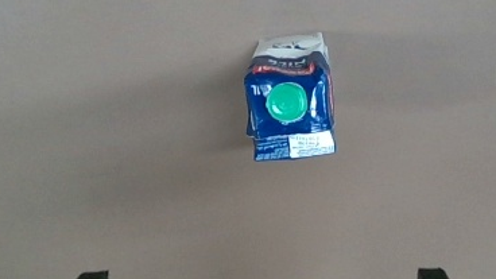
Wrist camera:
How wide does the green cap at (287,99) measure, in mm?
33
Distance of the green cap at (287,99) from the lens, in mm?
424
